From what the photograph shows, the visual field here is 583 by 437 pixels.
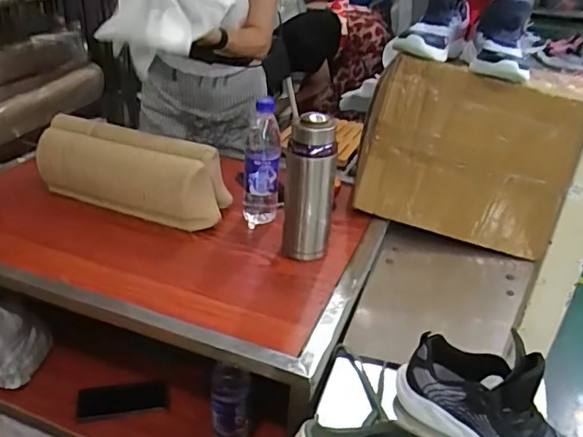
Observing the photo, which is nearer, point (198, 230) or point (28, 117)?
point (198, 230)

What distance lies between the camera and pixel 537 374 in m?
0.557

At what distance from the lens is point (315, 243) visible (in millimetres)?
889

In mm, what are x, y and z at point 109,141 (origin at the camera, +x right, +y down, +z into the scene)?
(-336, -142, 980)

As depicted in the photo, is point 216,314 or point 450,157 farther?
point 450,157

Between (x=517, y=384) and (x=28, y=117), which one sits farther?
(x=28, y=117)

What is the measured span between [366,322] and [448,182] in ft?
0.975

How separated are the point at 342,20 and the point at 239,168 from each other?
1441 mm

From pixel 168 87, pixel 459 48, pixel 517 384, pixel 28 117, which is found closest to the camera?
pixel 517 384

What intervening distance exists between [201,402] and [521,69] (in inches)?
31.44

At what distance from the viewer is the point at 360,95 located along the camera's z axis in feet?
4.195

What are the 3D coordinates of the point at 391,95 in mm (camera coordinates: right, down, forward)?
(174, -213, 931)

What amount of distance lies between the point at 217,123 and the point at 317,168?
0.771 metres

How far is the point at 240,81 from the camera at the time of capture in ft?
4.720

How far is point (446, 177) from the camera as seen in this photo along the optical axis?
970mm

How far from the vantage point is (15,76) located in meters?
1.892

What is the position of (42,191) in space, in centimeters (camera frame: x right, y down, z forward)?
(-49.6, -5.3, 105.0)

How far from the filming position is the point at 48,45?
1899 mm

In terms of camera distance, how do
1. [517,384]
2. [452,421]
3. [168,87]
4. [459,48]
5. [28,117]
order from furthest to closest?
[28,117] → [168,87] → [459,48] → [452,421] → [517,384]

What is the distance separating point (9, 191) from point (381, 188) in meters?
0.731

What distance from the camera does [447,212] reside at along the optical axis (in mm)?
1003

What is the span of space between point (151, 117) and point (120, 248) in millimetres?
722

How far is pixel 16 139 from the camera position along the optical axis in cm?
182.2
